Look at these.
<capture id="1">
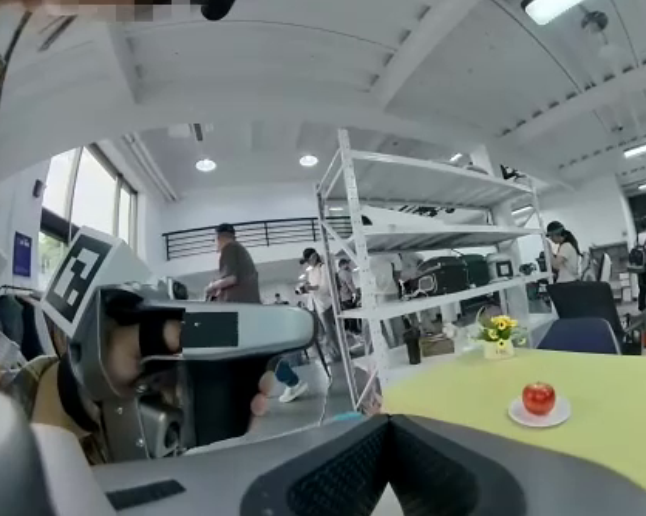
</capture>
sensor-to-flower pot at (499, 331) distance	0.67 metres
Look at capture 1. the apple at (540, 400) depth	0.29 metres
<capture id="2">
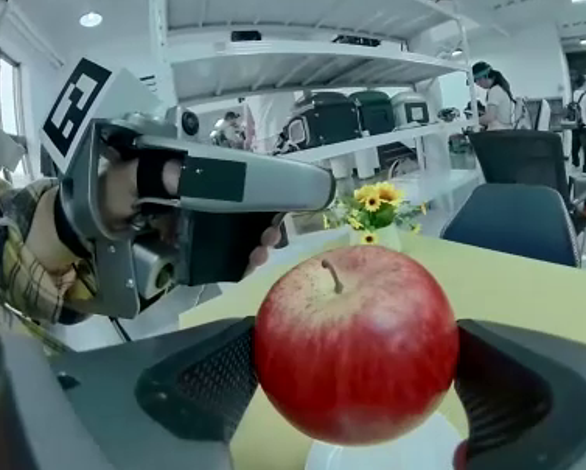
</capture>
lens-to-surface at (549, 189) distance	0.42 metres
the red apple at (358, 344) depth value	0.06 metres
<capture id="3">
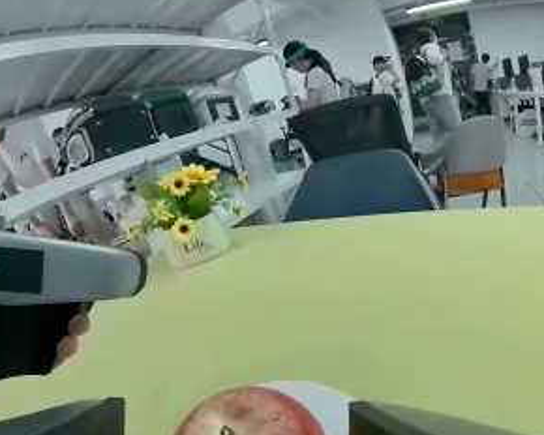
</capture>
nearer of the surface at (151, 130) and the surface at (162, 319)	the surface at (162, 319)
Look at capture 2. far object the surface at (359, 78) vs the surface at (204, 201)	the surface at (359, 78)
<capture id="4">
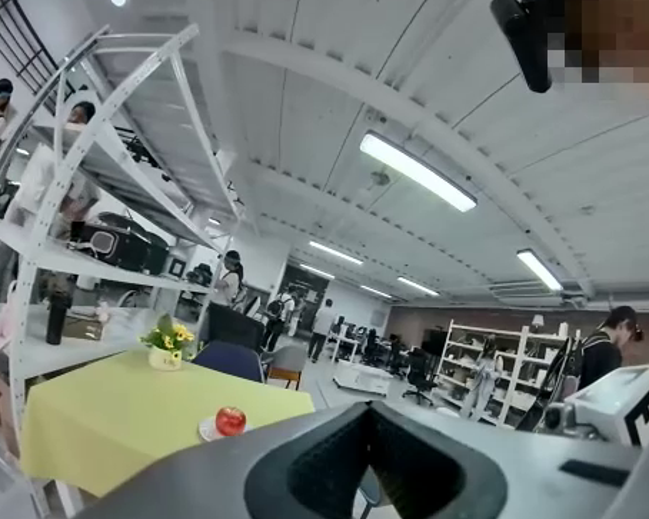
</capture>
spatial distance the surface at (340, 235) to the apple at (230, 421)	4.37 metres
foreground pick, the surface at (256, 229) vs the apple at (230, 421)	the apple at (230, 421)
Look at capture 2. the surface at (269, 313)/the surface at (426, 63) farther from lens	the surface at (426, 63)
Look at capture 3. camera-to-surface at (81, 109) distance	0.88 metres
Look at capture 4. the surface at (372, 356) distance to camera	4.42 metres
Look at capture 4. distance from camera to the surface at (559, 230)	1.68 metres
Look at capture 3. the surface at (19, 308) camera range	0.11 metres
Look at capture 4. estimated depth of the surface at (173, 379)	0.63 metres
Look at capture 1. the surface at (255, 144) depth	5.58 metres
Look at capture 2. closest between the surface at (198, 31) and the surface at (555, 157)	the surface at (555, 157)
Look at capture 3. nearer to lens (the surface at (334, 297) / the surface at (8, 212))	the surface at (334, 297)
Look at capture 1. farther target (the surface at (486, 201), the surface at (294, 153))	the surface at (294, 153)
